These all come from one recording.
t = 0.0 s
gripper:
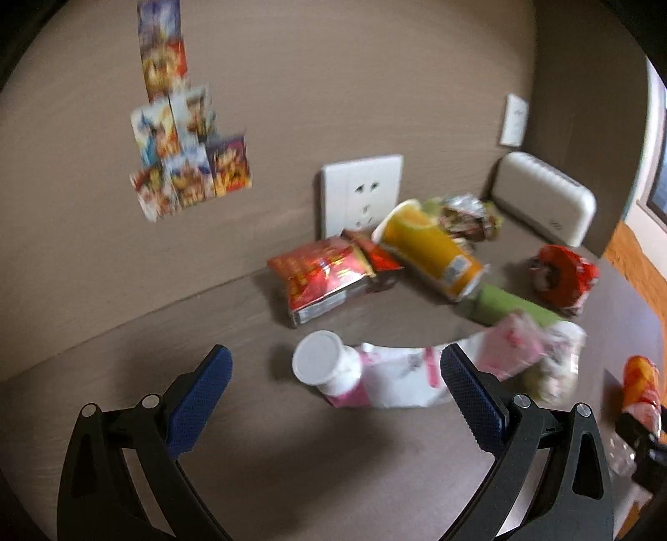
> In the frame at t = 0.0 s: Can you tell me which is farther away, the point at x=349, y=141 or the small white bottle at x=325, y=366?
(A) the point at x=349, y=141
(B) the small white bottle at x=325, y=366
(A)
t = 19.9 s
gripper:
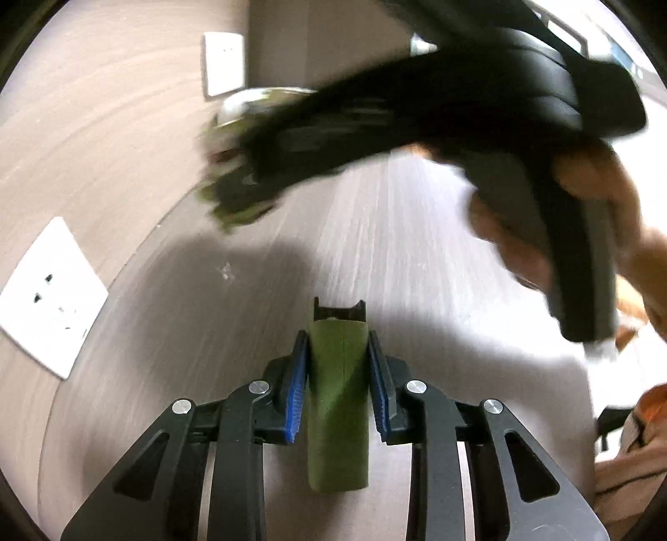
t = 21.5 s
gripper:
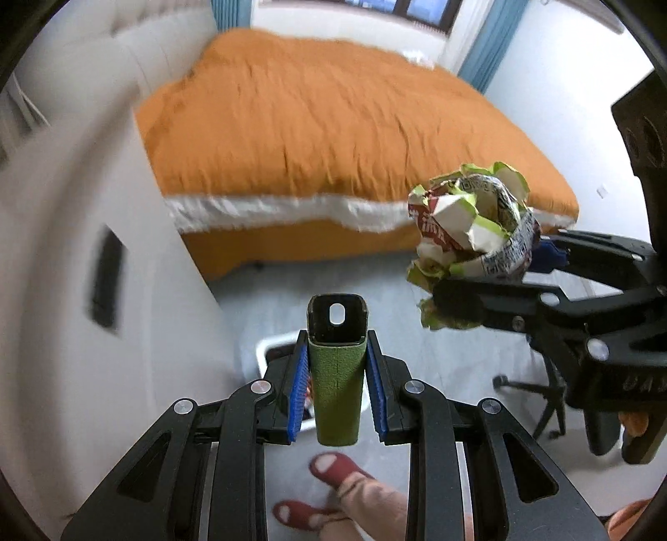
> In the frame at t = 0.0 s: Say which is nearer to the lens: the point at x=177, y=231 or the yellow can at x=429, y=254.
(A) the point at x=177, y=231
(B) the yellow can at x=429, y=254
(A)
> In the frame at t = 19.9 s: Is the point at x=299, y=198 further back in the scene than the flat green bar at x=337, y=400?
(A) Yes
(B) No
(A)
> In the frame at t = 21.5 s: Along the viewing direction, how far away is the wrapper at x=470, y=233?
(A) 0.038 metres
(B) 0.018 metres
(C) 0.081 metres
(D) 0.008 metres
(C)
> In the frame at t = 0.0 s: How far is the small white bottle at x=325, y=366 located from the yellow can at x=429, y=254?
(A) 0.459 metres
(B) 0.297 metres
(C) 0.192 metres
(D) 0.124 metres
(D)
